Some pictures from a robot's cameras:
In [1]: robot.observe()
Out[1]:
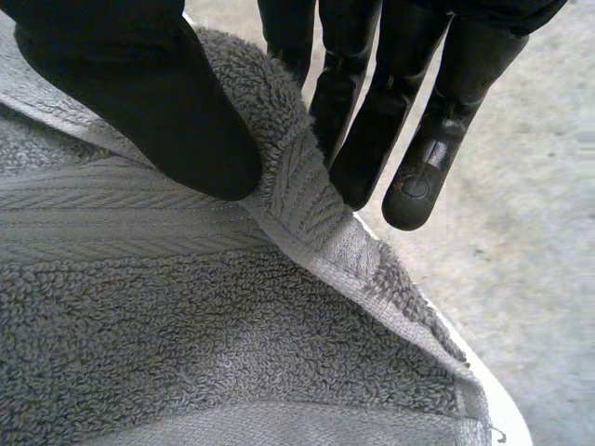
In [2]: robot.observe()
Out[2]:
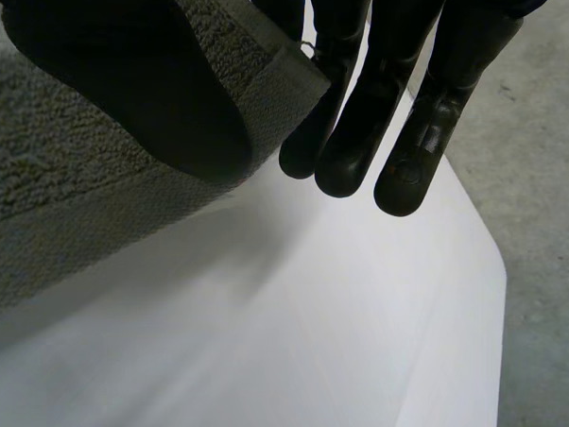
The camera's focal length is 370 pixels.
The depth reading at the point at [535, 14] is 17in.
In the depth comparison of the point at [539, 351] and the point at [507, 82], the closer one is the point at [507, 82].
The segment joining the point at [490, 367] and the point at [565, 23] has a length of 16in.
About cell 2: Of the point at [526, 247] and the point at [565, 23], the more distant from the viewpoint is the point at [526, 247].
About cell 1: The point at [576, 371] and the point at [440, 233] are 11in apart.
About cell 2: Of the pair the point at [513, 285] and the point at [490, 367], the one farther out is the point at [513, 285].
